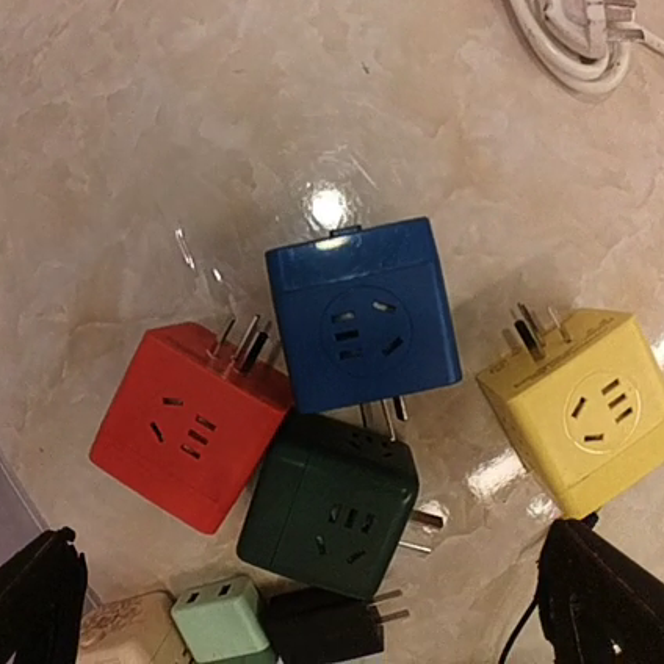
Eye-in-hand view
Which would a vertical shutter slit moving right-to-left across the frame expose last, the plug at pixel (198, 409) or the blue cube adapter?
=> the plug
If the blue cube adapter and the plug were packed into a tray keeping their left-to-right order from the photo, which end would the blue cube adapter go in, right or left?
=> right
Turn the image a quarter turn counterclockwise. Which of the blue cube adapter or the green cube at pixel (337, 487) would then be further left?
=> the blue cube adapter
